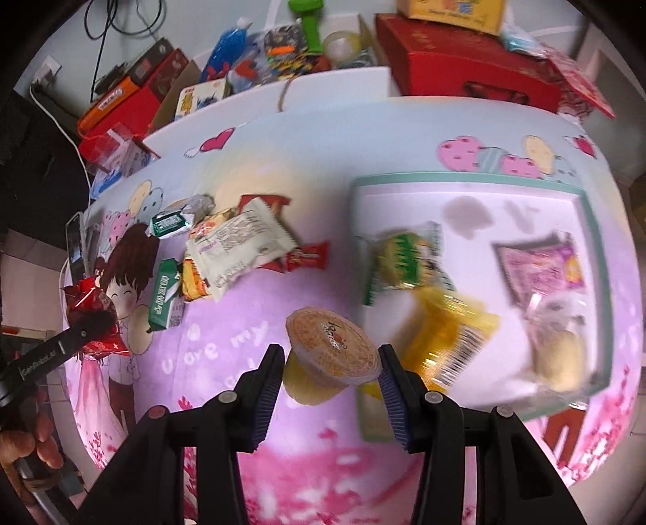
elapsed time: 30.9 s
[request] Is the teal-rimmed tray at <464, 177> more than 37cm from where the picture was taken? (Y/N)
[reply] N.
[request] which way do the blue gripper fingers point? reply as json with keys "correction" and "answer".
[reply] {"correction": "the gripper fingers are black, not blue", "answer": "away from the camera, toward the snacks on the table"}
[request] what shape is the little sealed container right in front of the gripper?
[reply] a round, tapered cup
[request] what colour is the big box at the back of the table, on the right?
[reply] the big box at the back right is red.
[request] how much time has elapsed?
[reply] 30.9 s
